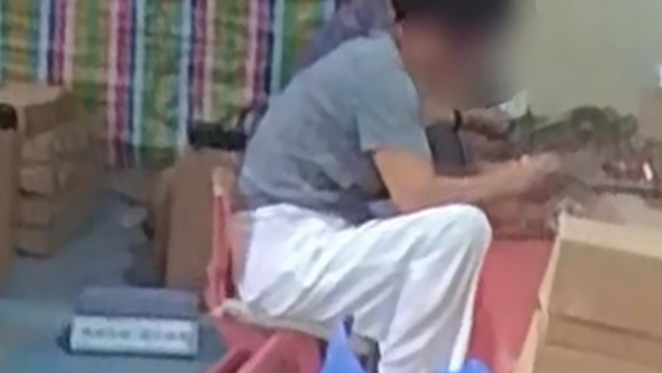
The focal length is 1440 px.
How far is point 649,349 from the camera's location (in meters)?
1.236

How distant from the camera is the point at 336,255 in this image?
229.7 cm

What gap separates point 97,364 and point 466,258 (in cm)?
90.8

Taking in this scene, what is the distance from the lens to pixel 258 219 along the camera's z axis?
231.7 cm

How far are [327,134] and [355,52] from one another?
0.148m

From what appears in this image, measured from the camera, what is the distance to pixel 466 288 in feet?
7.543

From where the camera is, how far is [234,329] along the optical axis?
2.401 m

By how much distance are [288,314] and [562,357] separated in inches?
43.95

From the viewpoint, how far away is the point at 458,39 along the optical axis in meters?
2.440

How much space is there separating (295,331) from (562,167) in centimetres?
52.5

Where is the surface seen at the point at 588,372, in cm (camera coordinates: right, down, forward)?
(22.8, 16.4, 125.5)

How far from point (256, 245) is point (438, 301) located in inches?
12.30

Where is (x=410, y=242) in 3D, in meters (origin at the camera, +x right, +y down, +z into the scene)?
(0.127, 0.088, 2.275)

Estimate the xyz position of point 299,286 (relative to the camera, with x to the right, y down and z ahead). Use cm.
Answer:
(-5.0, 16.1, 231.3)

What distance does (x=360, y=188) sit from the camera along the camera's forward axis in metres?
2.375

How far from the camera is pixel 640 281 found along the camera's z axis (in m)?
1.228

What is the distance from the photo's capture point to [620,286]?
123.1 cm

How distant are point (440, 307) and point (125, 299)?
32.23 inches
